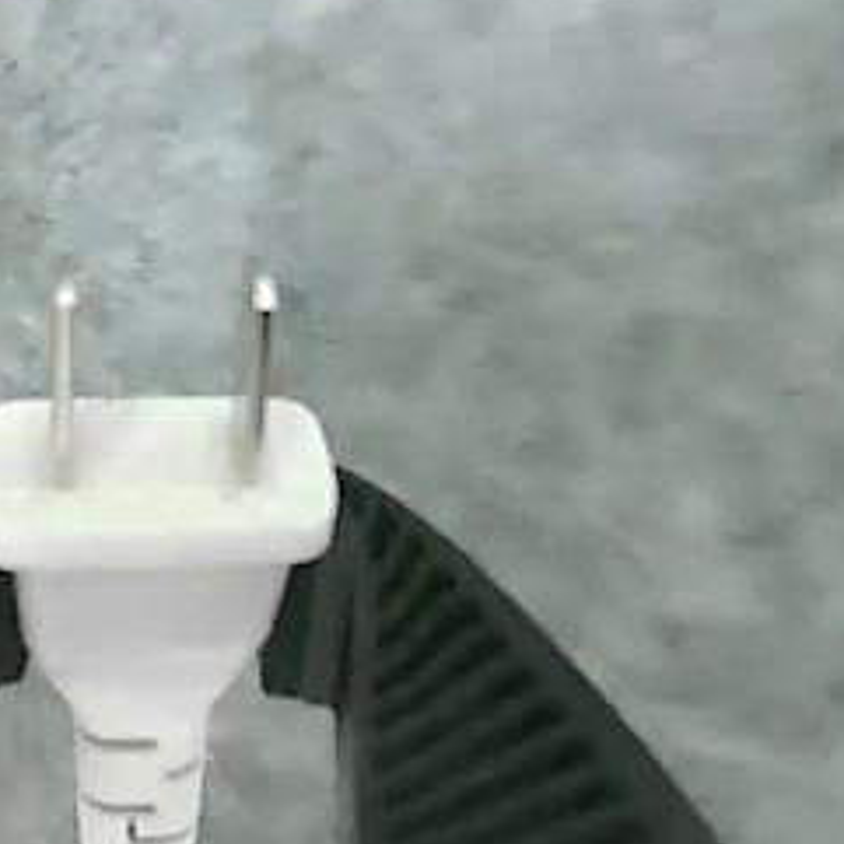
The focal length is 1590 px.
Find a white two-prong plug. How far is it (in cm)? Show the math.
Position in the image: (148, 520)
Opposite edges: (23, 606), (336, 502)
Apparent size = sqrt((336 - 23)^2 + (606 - 502)^2) = 330 px
True size ≈ 2.4 cm
Distance from the camera = focal length * true size / apparent size = 1590 * 2.4 / 330 = 11.6 cm
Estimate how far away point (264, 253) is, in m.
0.185
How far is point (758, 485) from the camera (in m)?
0.207
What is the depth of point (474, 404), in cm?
19.6
